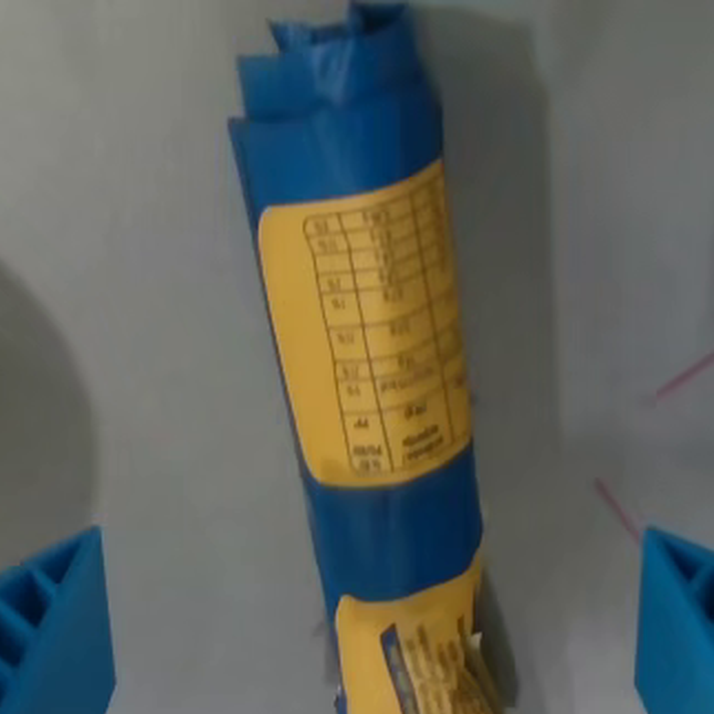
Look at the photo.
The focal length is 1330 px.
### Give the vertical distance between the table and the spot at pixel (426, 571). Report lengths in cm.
3.1 cm

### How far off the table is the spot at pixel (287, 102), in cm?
3.1 cm

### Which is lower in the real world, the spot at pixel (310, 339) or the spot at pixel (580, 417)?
the spot at pixel (580, 417)

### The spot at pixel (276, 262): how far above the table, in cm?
2.7 cm

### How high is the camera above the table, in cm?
24.8 cm

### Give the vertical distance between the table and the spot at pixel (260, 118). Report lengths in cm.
2.6 cm

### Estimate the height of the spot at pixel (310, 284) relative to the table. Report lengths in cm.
3.1 cm

